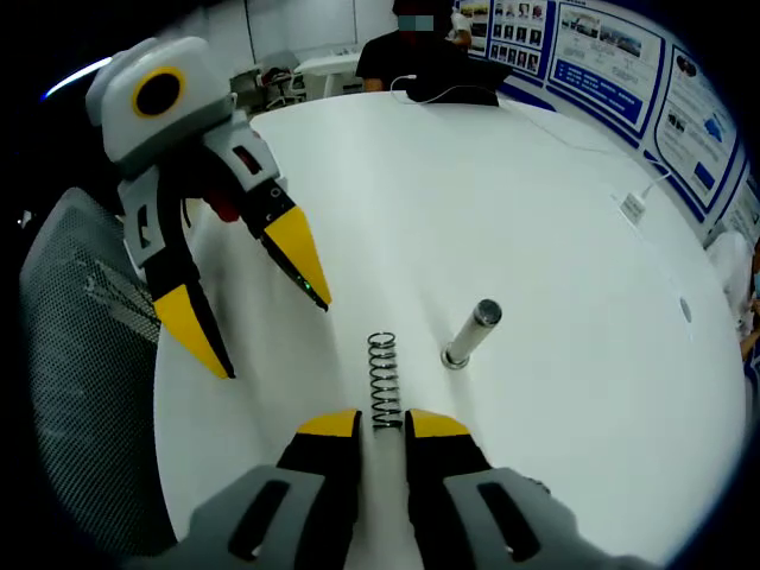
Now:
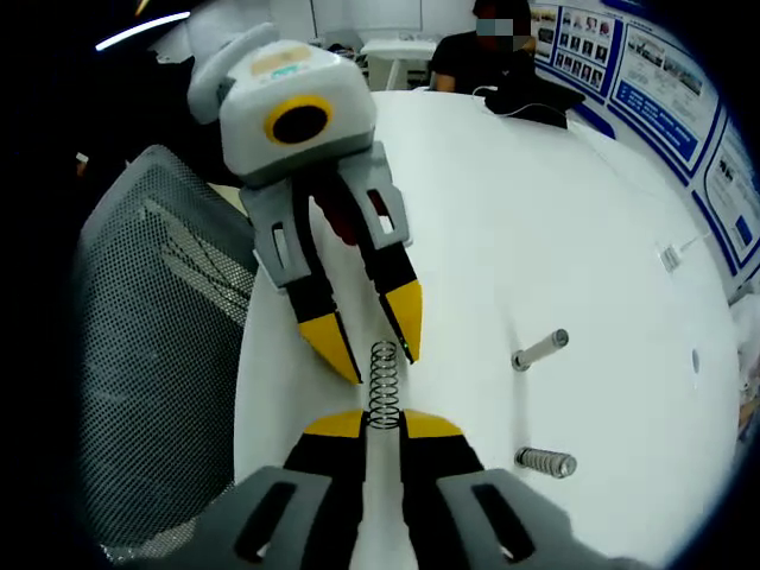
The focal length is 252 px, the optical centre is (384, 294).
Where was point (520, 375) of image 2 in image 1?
[458, 374]
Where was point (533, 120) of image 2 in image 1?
[460, 102]
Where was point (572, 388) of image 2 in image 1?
[539, 378]
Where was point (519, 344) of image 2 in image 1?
[449, 336]
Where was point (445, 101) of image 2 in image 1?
[361, 99]
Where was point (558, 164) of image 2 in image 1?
[487, 136]
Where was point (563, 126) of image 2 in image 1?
[494, 104]
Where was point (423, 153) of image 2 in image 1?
[331, 150]
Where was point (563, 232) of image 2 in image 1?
[496, 197]
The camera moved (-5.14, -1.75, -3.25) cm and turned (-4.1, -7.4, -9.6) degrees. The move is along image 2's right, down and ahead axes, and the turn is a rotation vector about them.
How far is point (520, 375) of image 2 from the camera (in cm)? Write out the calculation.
Match in image 1: (458, 374)
Lens distortion: too large to triangulate
Estimated depth: about 16.3 cm
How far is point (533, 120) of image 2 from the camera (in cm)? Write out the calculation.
Match in image 1: (460, 102)
Lens distortion: too large to triangulate
Estimated depth: about 39.1 cm
